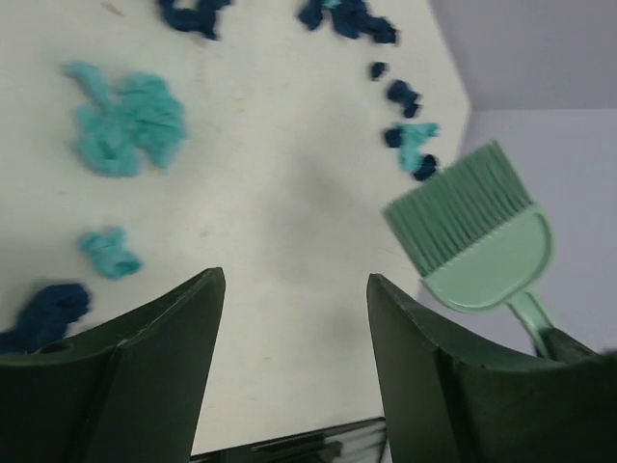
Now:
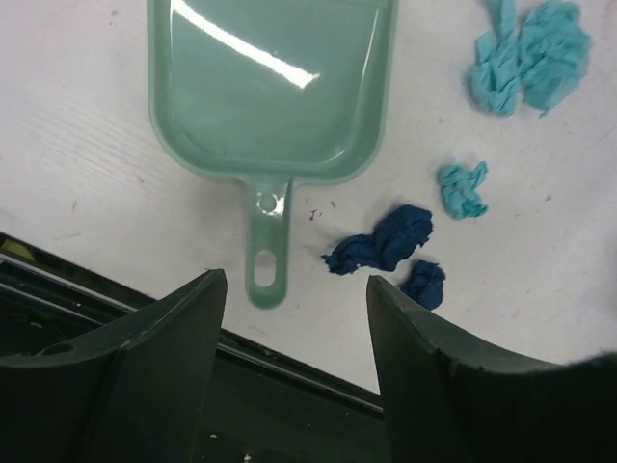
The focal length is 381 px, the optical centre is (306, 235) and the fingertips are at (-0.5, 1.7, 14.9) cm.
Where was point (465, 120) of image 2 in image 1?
[89, 187]
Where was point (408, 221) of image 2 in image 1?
[49, 306]
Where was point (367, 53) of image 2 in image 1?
out of view
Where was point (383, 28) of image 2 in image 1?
out of view
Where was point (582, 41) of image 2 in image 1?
[175, 109]
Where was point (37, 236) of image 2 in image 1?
out of view
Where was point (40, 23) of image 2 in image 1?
out of view
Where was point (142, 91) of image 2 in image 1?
out of view
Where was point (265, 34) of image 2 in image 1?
out of view
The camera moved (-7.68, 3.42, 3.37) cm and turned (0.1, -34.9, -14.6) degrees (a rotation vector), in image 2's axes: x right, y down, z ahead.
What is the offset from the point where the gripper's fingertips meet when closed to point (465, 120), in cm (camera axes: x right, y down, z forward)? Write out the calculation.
Same point in image 1: (89, 187)
Lens distortion: small
Without the rotation = (89, 187) rotated by (-0.1, 34.9, 14.6) degrees = (355, 175)
Parallax in x = 355 − 465 = -110 px
Pixels from centre = 355 − 306 = 49 px
Depth = (focal length × move right − pixels from centre × move ahead) / parallax = (381 × (-7.68) − 49 × 3.37) / (-110) = (-2926.08 − 165.13) / (-110) = -3091.21 / (-110) = 28.1 cm
Right of the camera ≈ 11.9 cm
Down from the camera ≈ -8.7 cm
From the fingertips = (right, down, depth) − fingertips = (11.9, -8.7, 28.1) − (-0.5, 1.7, 14.9) = (12.4, -10.4, 13.2) cm
Would the fingertips close on that exact spot? no
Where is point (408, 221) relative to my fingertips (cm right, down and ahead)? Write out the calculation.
Same point in image 1: (49, 306)
Lens distortion: small
Without the rotation = (49, 306) rotated by (-0.1, 34.9, 14.6) degrees = (302, 266)
Parallax in x = 302 − 408 = -106 px
Pixels from centre = 302 − 306 = -4 px
Depth = (focal length × move right − pixels from centre × move ahead) / parallax = (381 × (-7.68) − (-4) × 3.37) / (-106) = (-2926.08 − (-13.48)) / (-106) = -2912.6 / (-106) = 27.5 cm
Right of the camera = (x − centre x) × depth / focal length = (408 − 306) × 27.5 / 381 = 7.4 cm
Down from the camera = (y − centre y) × depth / focal length = (221 − 235) × 27.5 / 381 = -1.0 cm
From the fingertips = (right, down, depth) − fingertips = (7.4, -1.0, 27.5) − (-0.5, 1.7, 14.9) = (7.9, -2.7, 12.6) cm
Would the fingertips close on that exact spot? no
